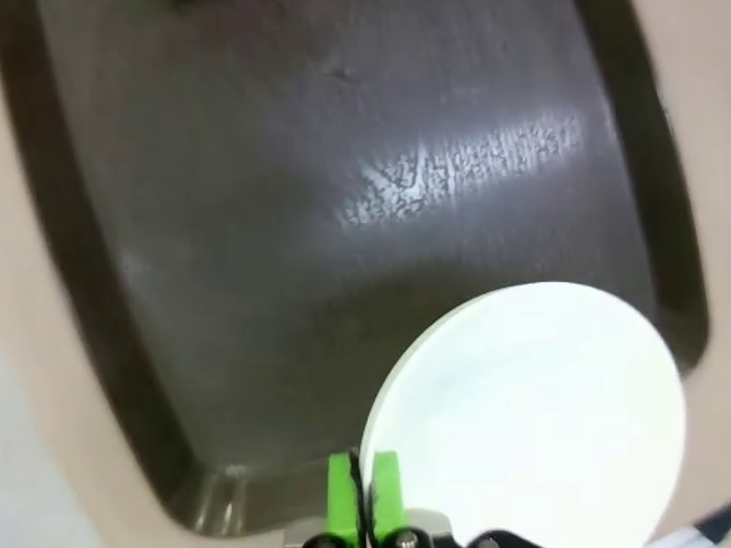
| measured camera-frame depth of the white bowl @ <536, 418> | 16.4 centimetres |
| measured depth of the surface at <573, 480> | 16.4 centimetres |
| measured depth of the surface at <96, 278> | 21.5 centimetres |
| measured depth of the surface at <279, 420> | 23.7 centimetres |
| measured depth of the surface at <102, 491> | 23.4 centimetres |
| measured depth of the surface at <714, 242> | 27.3 centimetres |
